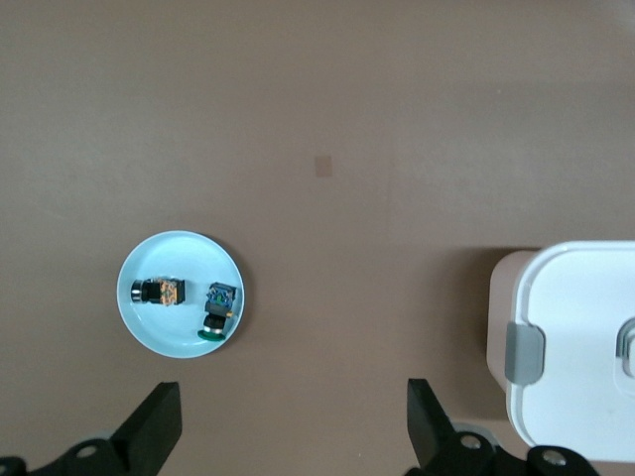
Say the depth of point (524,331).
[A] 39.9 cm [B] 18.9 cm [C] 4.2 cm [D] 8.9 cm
[A] 39.9 cm
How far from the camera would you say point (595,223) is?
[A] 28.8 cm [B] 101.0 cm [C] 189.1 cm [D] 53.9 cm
[D] 53.9 cm
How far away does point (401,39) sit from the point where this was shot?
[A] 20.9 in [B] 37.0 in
[A] 20.9 in
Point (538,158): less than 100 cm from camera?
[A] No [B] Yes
[B] Yes
